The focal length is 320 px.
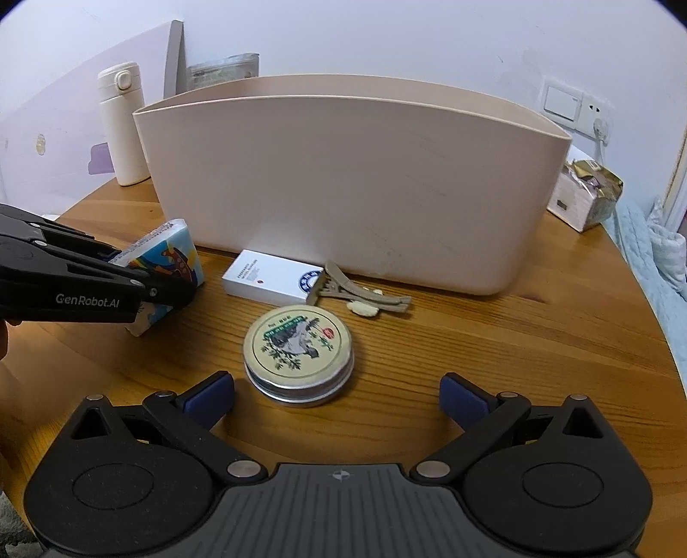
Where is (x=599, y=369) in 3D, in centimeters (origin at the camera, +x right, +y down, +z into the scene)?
(17.3, 4.5, 16.0)

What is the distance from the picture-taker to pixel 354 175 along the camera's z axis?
0.504 feet

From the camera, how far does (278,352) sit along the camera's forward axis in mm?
146

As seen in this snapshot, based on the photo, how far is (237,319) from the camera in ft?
0.619

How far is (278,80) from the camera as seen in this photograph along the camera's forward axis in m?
0.291

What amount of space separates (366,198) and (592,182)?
30.5cm

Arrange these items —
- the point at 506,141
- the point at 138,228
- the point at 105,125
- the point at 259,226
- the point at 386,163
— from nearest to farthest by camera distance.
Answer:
the point at 506,141, the point at 386,163, the point at 259,226, the point at 138,228, the point at 105,125

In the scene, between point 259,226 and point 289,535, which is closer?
point 289,535

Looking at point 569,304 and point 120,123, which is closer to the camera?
point 569,304

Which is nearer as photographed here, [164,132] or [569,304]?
[164,132]

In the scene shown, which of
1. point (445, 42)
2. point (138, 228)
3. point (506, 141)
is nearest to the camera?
point (506, 141)

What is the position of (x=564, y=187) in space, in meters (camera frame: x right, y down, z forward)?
(0.261, -0.134, 0.291)

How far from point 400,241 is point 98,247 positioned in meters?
0.192

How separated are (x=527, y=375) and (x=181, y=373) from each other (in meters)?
0.197

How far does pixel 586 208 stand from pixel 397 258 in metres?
0.271

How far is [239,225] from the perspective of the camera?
201 millimetres

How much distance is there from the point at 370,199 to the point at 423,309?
7.8cm

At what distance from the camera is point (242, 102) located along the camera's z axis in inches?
5.26

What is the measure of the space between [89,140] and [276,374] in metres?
1.023

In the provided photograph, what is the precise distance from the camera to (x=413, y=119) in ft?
0.406

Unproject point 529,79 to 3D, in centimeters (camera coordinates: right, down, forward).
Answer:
(35.7, -42.2, 41.7)

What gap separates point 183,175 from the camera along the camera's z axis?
0.182 meters

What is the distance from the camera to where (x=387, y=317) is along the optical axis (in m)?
0.192
